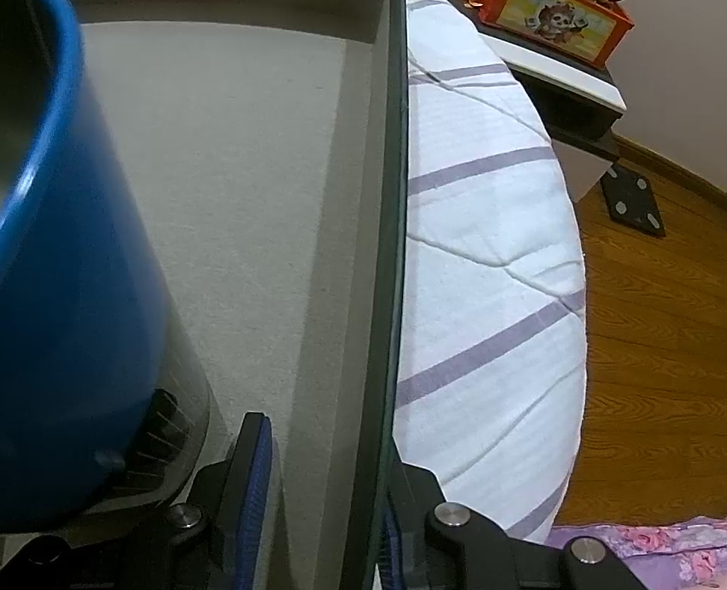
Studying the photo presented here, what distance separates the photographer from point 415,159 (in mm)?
187

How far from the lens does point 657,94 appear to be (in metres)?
1.158

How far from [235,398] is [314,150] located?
0.100 meters

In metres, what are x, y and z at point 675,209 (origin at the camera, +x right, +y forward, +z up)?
(1.150, 1.392, 0.320)

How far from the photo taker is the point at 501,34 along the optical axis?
851mm

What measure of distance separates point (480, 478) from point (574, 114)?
1005mm

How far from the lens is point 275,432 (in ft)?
0.434

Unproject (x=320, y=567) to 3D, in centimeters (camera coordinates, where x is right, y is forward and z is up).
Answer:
(-1.1, 11.7, -7.9)

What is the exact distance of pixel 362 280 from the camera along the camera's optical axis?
0.500ft

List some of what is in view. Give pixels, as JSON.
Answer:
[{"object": "blue cup", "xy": [43, 282]}]

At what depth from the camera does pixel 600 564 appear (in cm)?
6.4

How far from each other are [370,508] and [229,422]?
6.1 centimetres

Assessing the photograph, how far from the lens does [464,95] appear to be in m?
0.215

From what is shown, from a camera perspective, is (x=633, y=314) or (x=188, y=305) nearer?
(x=188, y=305)

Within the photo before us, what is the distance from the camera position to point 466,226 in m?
0.177

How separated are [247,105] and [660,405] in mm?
1241

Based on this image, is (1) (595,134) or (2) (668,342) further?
(2) (668,342)

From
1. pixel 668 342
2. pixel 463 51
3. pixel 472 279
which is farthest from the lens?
pixel 668 342
